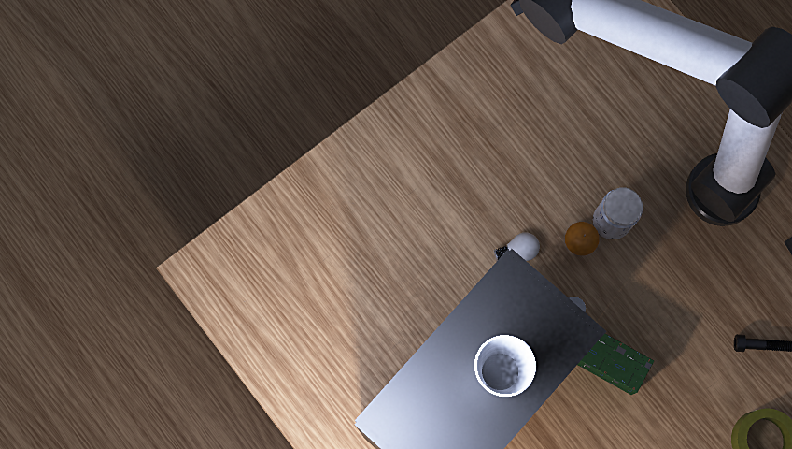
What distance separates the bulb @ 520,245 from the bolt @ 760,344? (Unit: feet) 1.5 feet
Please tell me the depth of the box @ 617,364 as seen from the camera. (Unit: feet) 7.9 feet
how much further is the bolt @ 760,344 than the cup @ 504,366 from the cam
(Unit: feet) 1.7 feet
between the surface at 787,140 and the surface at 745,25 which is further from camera The surface at 745,25
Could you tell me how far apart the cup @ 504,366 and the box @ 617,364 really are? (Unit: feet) 1.7 feet
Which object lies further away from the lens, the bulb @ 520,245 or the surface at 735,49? The bulb @ 520,245
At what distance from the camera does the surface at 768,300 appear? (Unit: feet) 8.2 feet
